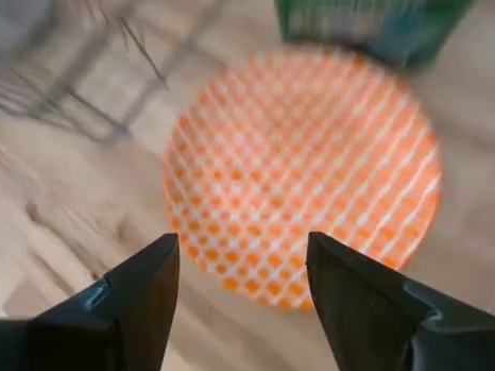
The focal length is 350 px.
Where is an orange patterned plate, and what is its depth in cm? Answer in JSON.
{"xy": [301, 154], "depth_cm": 28.5}
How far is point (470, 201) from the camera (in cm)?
26.8
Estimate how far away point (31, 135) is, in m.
0.387
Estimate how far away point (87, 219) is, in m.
0.350
